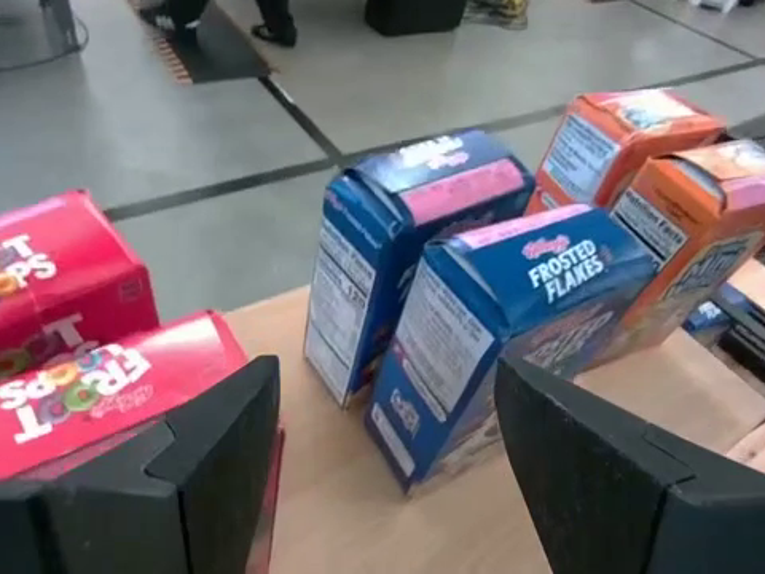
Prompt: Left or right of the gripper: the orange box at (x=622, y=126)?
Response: right

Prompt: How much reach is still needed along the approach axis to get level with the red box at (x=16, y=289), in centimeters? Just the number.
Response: 2.4

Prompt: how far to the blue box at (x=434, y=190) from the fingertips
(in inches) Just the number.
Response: 3.5

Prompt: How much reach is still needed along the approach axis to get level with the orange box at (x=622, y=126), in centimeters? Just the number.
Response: 15.9

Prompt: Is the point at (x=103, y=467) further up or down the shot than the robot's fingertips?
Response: down

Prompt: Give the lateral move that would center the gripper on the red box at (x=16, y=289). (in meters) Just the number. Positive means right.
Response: -0.093

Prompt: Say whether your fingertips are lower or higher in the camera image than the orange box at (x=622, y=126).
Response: lower

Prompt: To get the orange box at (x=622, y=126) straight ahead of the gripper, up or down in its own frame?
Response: up

